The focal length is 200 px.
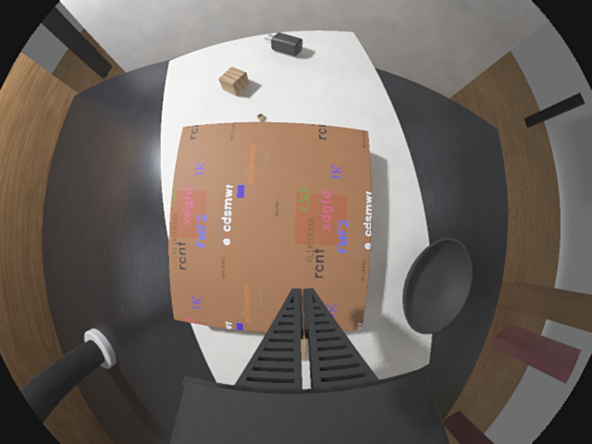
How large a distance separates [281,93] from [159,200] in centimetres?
23.8

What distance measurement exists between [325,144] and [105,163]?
0.379m

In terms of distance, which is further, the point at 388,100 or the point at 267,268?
the point at 388,100

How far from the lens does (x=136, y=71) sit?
0.245 meters

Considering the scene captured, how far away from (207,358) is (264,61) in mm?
484

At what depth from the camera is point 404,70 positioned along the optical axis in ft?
1.405

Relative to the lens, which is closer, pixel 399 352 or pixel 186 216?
pixel 186 216

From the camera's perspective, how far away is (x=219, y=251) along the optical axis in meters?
0.198

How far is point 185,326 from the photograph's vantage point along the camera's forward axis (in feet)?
0.786

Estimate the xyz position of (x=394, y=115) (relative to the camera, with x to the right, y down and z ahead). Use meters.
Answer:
(0.159, -0.173, 0.267)

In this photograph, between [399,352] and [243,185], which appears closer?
[243,185]

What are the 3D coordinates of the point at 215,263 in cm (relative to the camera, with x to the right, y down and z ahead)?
(-8.5, 4.3, 19.8)

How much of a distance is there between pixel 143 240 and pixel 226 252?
161mm

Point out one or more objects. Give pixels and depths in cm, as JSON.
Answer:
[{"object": "box", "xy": [269, 222], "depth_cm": 20.2}, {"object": "charger", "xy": [285, 43], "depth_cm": 23.3}, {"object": "block", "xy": [234, 80], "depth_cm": 22.4}, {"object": "bowl", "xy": [437, 286], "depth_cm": 25.7}]

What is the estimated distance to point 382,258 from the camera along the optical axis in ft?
0.845

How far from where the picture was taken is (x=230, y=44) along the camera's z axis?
257 millimetres

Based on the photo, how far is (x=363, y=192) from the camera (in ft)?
0.684

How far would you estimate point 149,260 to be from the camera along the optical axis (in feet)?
0.787
